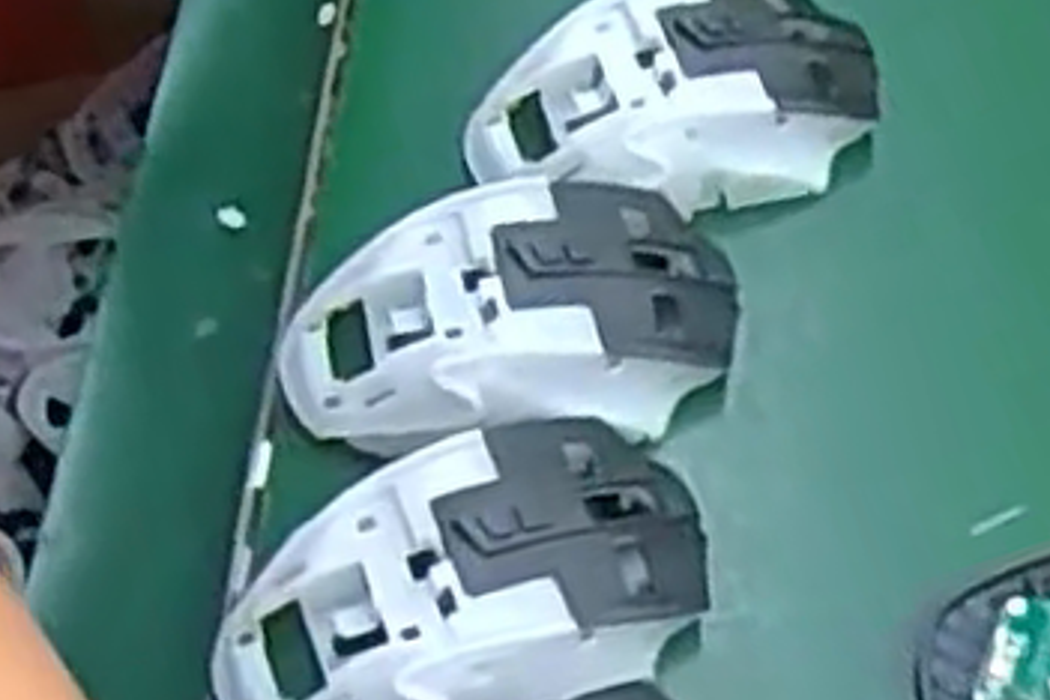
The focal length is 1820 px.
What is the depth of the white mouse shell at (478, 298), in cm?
47.5
